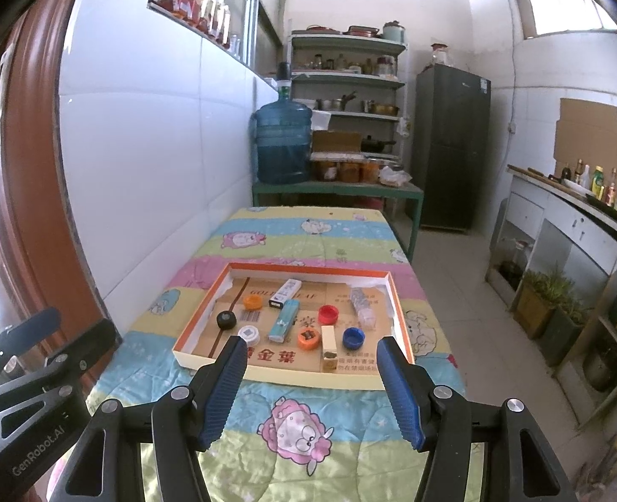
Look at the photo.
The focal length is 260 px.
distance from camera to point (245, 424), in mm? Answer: 229 mm
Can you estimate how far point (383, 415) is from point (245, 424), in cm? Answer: 15.3 cm
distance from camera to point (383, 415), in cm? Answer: 23.9 cm
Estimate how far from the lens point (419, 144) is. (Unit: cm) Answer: 195.2 cm
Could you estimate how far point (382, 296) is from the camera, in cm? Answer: 43.3 cm
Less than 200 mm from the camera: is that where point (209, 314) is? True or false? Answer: false
